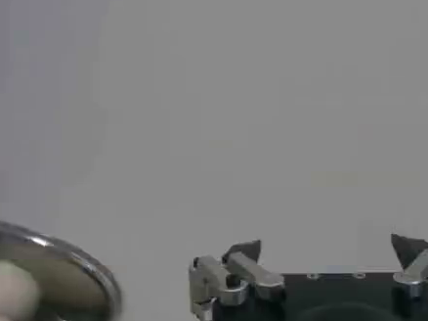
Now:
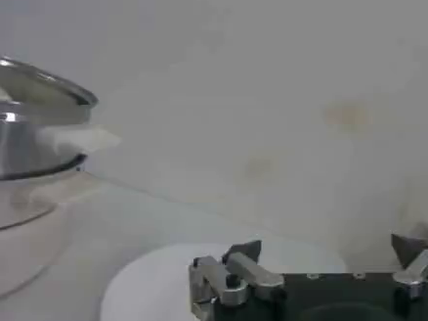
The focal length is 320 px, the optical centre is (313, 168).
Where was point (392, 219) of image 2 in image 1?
out of view
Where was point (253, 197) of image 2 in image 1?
out of view
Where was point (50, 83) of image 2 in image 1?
[90, 272]
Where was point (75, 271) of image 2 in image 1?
out of view
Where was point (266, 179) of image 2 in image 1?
out of view
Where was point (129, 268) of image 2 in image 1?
out of view
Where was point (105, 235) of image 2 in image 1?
out of view
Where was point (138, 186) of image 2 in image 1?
out of view
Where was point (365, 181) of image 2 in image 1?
out of view
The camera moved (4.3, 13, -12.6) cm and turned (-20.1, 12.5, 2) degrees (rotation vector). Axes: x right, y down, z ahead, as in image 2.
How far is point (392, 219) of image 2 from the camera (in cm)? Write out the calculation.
Match in image 1: out of view, so can't triangulate
Estimated depth ≈ 79.3 cm
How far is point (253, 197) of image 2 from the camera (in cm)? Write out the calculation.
Match in image 1: out of view, so can't triangulate
Estimated depth ≈ 74.2 cm
